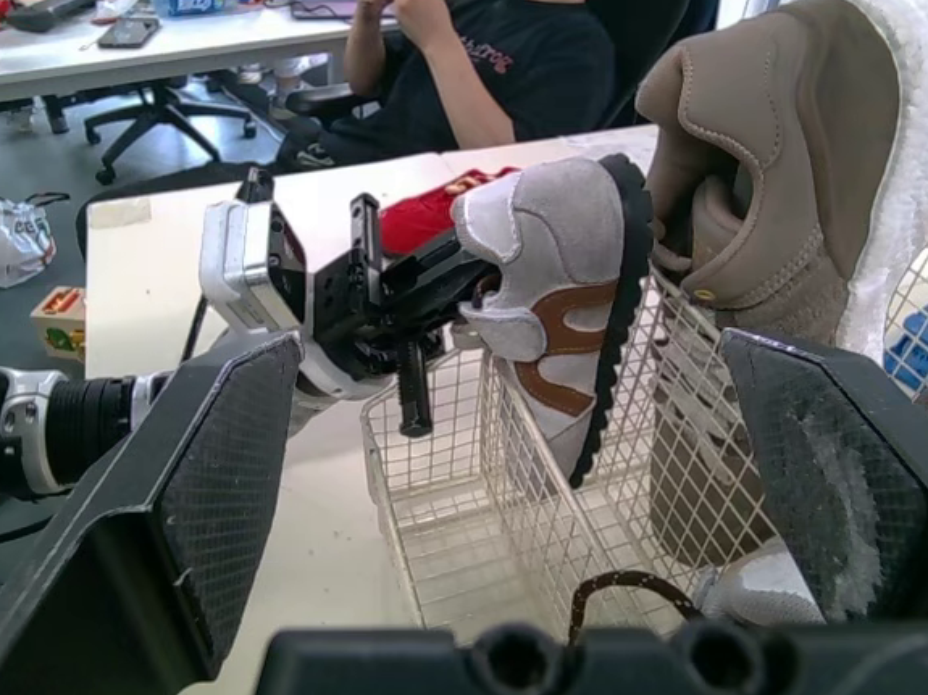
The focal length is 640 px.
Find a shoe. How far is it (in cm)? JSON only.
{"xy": [560, 226], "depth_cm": 22.0}
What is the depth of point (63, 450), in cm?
30.7
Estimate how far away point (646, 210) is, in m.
0.228
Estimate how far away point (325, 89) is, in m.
1.201
